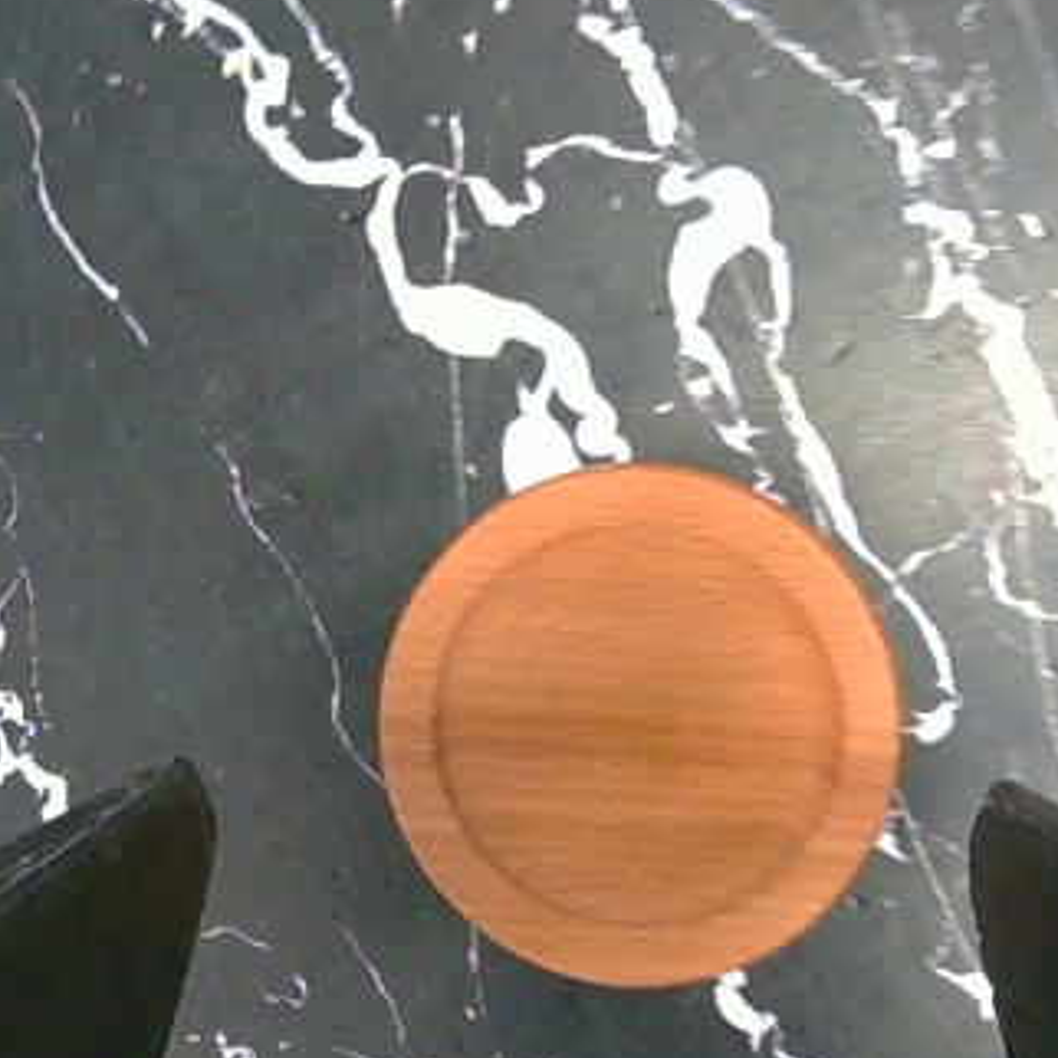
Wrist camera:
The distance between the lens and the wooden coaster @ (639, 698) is 0.220 m.
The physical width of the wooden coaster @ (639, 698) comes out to 0.088 m.
